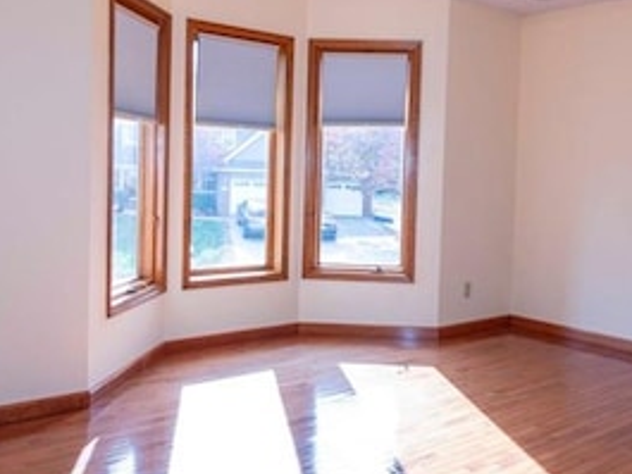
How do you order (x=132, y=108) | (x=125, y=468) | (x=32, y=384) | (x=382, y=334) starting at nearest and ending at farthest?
1. (x=125, y=468)
2. (x=32, y=384)
3. (x=132, y=108)
4. (x=382, y=334)

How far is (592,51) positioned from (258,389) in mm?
3543

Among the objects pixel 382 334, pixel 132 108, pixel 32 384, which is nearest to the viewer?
pixel 32 384

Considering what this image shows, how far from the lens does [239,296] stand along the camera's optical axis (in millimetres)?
5380

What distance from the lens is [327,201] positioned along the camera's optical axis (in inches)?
223

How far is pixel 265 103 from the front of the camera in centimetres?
543

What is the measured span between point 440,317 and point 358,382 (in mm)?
1306

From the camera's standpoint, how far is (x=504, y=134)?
5882mm

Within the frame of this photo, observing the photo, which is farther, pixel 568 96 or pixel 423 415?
pixel 568 96

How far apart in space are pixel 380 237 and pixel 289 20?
5.80 feet

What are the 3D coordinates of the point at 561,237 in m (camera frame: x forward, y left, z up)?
(5.72, -1.98, 0.00)

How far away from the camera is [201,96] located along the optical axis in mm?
5105

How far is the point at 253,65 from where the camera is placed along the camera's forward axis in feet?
17.5

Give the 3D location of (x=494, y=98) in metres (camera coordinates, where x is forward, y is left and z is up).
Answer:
(5.77, -1.45, 1.11)

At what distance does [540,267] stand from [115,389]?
342 centimetres

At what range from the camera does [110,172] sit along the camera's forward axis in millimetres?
4225

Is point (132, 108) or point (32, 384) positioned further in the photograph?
point (132, 108)

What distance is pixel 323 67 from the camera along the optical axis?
552 centimetres

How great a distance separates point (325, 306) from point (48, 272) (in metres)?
2.36

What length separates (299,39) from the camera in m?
5.45

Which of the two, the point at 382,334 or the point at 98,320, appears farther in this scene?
the point at 382,334

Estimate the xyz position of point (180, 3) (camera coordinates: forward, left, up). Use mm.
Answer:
(4864, 872, 1530)

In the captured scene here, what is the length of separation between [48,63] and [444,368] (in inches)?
118
